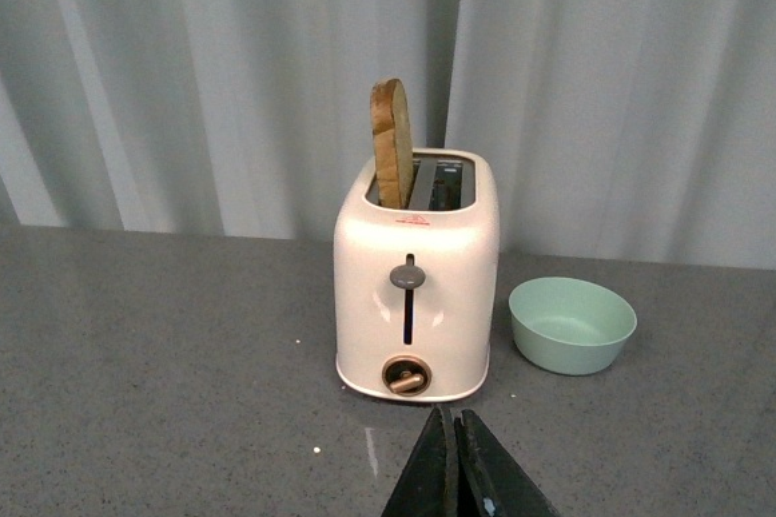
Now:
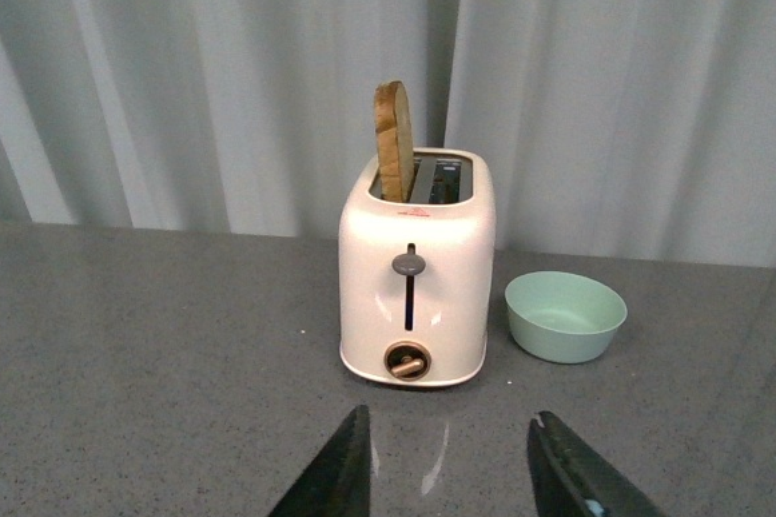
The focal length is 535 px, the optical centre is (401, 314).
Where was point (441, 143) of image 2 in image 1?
[441, 143]
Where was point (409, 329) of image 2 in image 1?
[408, 343]
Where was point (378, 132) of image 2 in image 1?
[375, 134]
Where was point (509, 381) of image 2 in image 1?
[513, 394]
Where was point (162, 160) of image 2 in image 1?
[152, 161]
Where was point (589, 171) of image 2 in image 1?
[595, 171]
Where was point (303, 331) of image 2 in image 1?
[299, 341]
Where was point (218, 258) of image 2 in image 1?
[211, 262]
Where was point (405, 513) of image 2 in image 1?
out of view
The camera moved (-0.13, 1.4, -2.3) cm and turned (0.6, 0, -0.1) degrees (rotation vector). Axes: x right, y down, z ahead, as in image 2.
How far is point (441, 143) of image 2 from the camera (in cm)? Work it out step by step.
Match in image 1: (441, 143)
Lens distortion: small
Without the rotation = (441, 143) rotated by (-0.6, 0, 0.1) degrees = (441, 149)
Parallax in y = 149 - 143 = 6 px, too small to triangulate
Estimated depth: about 66.8 cm
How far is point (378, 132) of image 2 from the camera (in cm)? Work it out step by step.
Match in image 1: (375, 134)
Lens distortion: small
Without the rotation = (375, 134) rotated by (-0.6, 0, 0.1) degrees = (375, 140)
Parallax in y = 140 - 132 = 8 px, too small to triangulate
Estimated depth: about 43.2 cm
